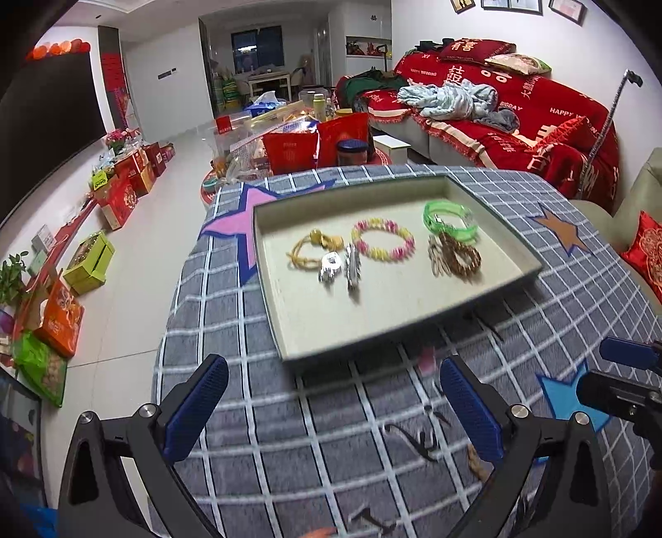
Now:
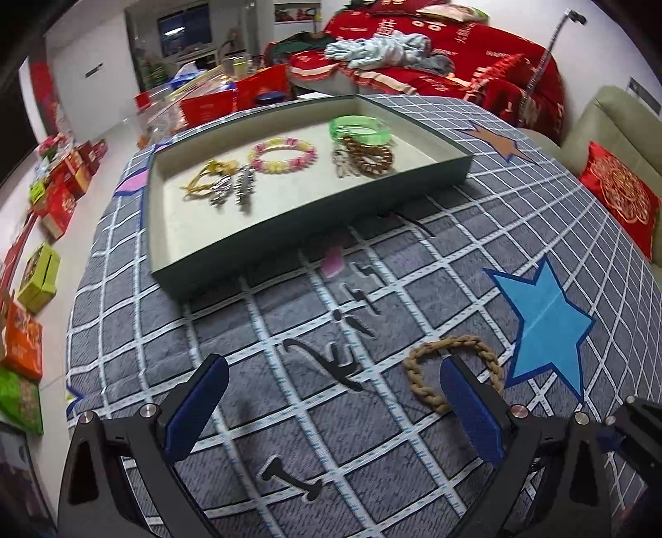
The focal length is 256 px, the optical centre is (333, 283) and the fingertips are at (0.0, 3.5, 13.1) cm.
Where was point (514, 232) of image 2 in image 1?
[565, 338]
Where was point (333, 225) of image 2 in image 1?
[428, 326]
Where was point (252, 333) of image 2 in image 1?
[361, 415]
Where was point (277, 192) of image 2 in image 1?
[382, 284]
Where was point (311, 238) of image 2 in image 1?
[410, 336]
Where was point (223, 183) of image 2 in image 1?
[329, 260]
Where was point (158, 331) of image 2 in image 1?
[270, 397]
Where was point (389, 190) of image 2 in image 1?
[479, 302]
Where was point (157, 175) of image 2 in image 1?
[257, 230]
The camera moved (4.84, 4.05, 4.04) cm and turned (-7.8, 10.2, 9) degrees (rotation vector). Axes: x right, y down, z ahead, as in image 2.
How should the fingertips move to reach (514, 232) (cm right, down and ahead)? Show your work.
Same point in image 1: (565, 338)
Lens distortion: too large to triangulate
Depth ≈ 19.2 cm
Right of the camera ≈ 16.9 cm
Down from the camera ≈ -4.7 cm
From the fingertips = (right, down, depth) - fingertips = (16.9, -4.7, 19.2) - (0.0, 3.5, 13.1) = (16.9, -8.2, 6.1) cm
Between the fingers? no
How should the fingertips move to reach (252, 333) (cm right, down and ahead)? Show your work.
Same point in image 1: (361, 415)
Lens distortion: too large to triangulate
Depth ≈ 14.0 cm
Right of the camera ≈ -4.7 cm
Down from the camera ≈ 2.9 cm
From the fingertips = (right, down, depth) - fingertips = (-4.7, 2.9, 14.0) - (0.0, 3.5, 13.1) = (-4.7, -0.6, 0.9) cm
Between the fingers? maybe
